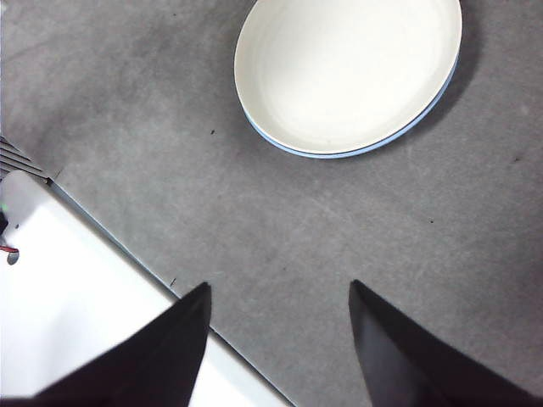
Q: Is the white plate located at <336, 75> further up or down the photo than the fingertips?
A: Up.
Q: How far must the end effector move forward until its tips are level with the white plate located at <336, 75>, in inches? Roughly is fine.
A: 11 in.
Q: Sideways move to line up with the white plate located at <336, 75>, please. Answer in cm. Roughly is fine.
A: 5 cm right.
